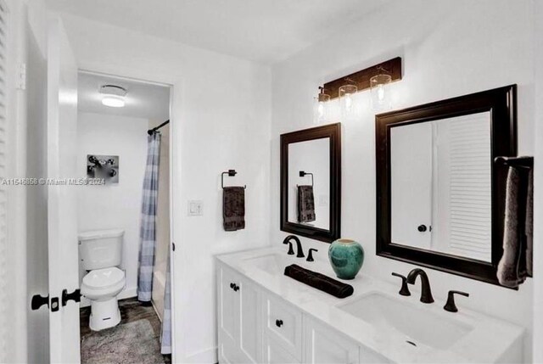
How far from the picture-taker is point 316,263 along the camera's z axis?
6.49 ft

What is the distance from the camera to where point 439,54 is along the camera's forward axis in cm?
139

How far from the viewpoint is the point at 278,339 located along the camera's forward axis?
1503 mm

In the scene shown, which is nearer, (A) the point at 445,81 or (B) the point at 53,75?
(B) the point at 53,75

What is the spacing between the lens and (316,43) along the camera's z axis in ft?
6.79

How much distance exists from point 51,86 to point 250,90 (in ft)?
5.11

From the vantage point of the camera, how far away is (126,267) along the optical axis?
357 centimetres

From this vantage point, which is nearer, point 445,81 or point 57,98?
point 57,98

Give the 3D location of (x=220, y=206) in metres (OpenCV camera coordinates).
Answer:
(-0.40, 0.19, 2.28)

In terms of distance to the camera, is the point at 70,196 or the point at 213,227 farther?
the point at 213,227

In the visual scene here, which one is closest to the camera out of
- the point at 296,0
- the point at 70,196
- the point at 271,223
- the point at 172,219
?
the point at 70,196

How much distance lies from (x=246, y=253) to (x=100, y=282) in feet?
5.38

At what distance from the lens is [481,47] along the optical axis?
4.10 feet

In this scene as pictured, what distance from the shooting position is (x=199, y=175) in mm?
2182

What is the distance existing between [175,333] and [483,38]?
247 centimetres

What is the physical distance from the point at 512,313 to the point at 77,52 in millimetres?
2552

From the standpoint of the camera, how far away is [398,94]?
158 centimetres

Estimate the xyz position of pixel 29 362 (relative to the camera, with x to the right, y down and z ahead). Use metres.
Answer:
(-0.92, 0.68, 1.11)

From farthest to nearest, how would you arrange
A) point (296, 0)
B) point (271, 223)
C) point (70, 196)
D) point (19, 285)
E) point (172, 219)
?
point (271, 223), point (172, 219), point (296, 0), point (70, 196), point (19, 285)

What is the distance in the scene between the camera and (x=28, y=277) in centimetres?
112

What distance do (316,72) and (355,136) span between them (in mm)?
602

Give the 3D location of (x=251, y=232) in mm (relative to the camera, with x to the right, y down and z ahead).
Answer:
(-165, 421, 2428)

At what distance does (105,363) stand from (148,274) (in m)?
1.19
